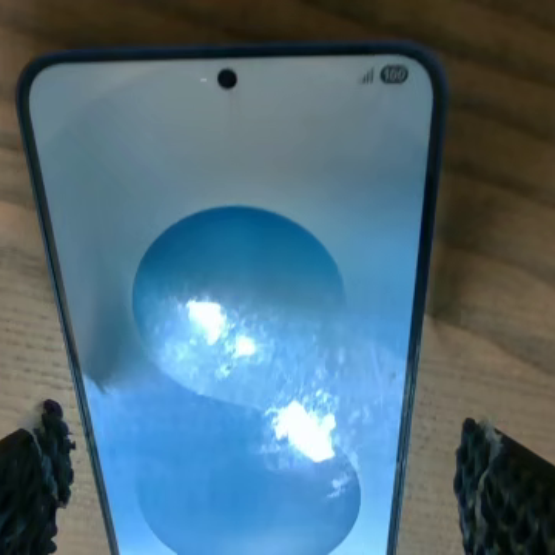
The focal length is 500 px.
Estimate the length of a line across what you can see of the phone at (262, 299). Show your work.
Real size ≈ 7.4 cm
Edge pixels: (57, 299), (424, 299)
Size in pixels = 424 - 57 = 367 px
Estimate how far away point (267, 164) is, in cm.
9.0
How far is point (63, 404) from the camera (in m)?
0.123
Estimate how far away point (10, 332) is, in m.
0.115
